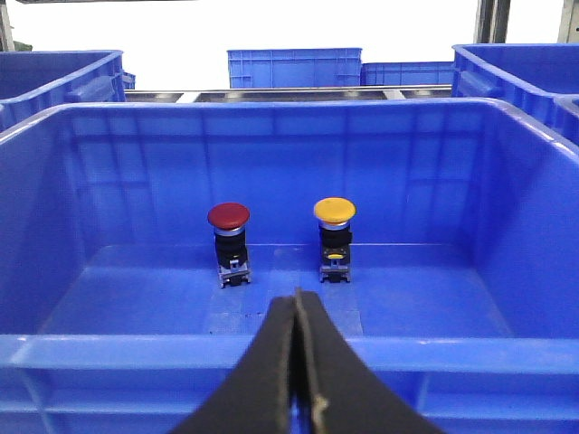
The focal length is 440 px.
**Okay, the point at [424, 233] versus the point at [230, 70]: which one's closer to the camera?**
The point at [424, 233]

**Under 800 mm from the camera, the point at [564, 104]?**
Yes

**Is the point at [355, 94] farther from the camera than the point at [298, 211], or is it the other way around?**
The point at [355, 94]

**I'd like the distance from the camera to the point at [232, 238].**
409 mm

